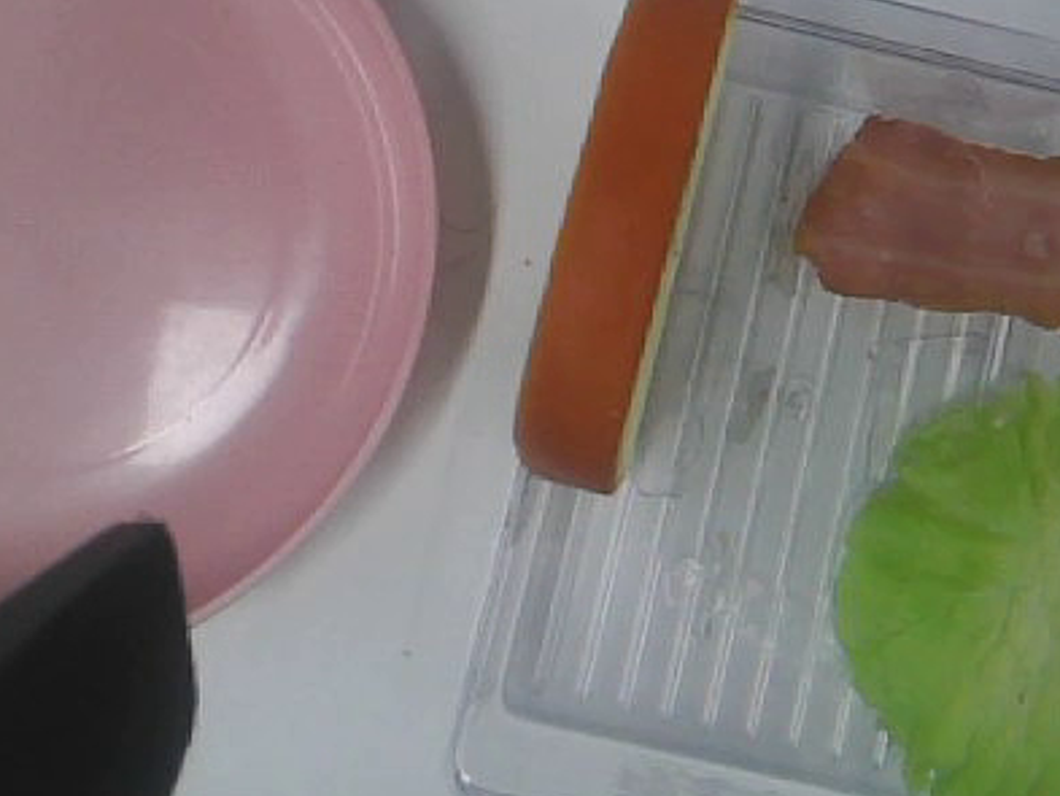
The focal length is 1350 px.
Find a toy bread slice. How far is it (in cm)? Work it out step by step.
Position in the image: (621, 228)
Endpoints: (567, 208), (674, 234)
Span in pixels = √((674 − 567)² + (234 − 208)²) = 110 px
Real span ≈ 1.8 cm
Distance from the camera = focal length × real span ÷ span in pixels = 1350 × 1.8 ÷ 110 = 22.1 cm
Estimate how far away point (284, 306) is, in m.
0.34
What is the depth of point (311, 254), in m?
0.34
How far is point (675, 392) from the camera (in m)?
0.35
